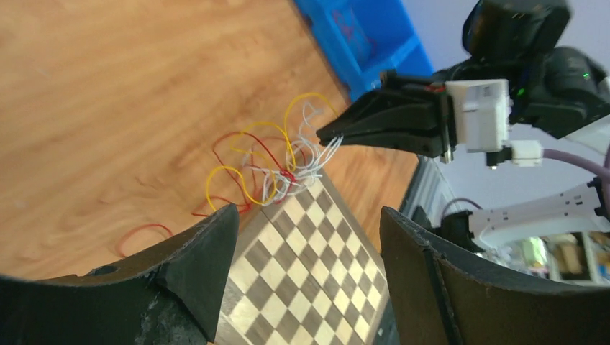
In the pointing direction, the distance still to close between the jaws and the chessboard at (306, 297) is 0.054 m.
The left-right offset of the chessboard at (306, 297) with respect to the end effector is 0.005 m to the left.
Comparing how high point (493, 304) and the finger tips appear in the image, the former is lower.
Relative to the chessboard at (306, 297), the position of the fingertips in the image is higher.
